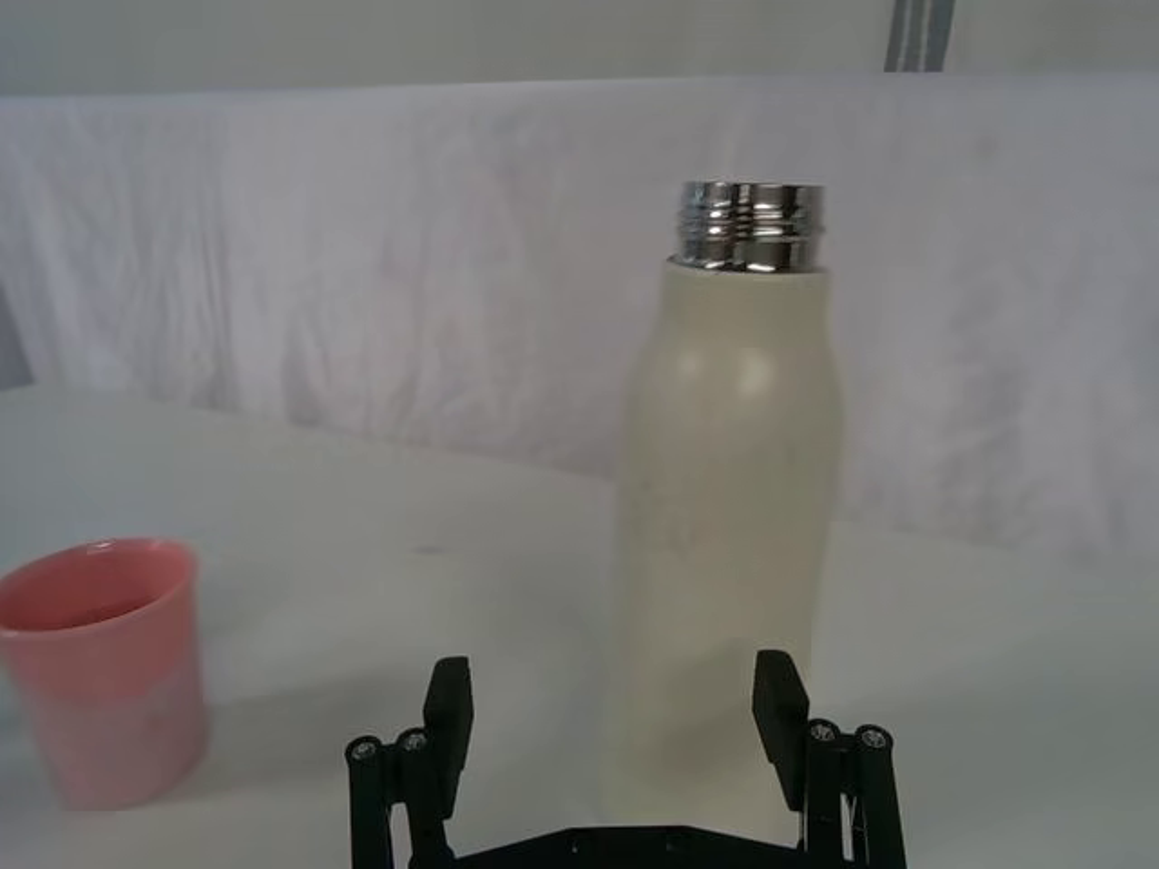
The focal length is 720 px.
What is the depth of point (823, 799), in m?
0.139
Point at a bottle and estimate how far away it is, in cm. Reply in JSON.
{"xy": [734, 402], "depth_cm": 18.5}
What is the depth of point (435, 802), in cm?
14.0
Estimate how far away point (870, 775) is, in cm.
14.0
